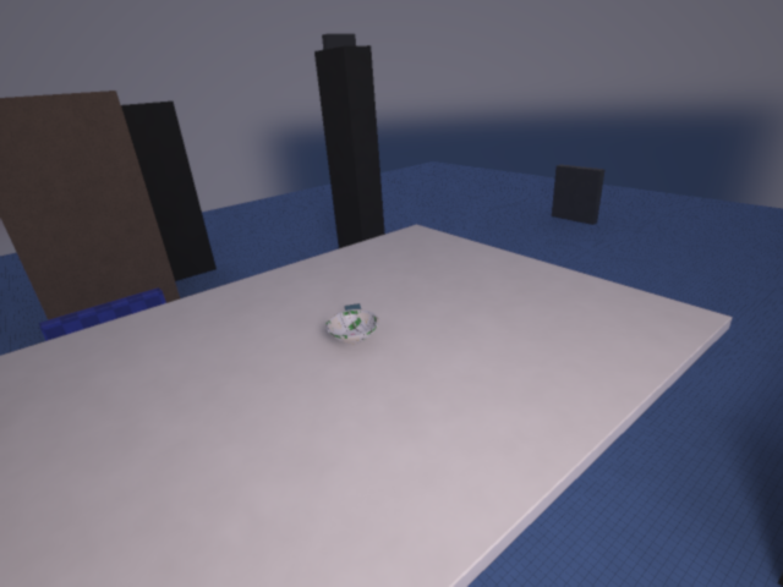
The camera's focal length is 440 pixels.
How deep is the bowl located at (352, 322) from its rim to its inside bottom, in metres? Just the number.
0.033

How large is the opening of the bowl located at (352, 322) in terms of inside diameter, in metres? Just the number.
0.104

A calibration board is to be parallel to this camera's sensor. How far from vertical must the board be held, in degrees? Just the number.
26

